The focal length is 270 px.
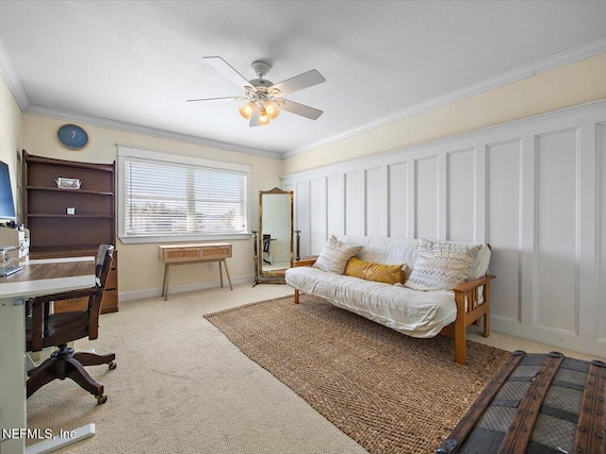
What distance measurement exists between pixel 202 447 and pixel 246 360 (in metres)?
0.86

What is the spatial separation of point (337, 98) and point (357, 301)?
2.23m

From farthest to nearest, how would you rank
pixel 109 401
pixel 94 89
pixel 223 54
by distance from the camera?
pixel 94 89 > pixel 223 54 > pixel 109 401

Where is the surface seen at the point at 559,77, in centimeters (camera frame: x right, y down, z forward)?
(223, -131, 240)

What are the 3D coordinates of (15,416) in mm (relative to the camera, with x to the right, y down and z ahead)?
(-1341, 883, 1251)

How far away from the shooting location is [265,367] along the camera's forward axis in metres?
2.11

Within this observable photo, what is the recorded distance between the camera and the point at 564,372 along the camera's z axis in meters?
1.13

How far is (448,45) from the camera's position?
2.17 metres

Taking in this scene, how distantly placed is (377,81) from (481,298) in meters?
2.32

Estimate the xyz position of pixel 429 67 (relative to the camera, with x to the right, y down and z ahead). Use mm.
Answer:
(1146, -1450, 2492)

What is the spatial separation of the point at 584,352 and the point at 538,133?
1.91m

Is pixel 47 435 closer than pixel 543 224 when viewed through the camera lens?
Yes

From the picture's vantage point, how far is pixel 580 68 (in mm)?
2304

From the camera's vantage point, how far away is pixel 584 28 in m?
2.02

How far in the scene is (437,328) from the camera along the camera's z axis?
210cm

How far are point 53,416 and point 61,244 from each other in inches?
97.7

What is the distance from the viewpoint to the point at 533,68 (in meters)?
2.48

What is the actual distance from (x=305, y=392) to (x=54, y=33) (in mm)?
3150

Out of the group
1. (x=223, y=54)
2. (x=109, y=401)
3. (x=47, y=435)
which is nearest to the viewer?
(x=47, y=435)

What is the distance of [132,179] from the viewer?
394 cm

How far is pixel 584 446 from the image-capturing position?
2.47 ft

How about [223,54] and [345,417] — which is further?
[223,54]

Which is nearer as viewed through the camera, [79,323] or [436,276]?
[79,323]
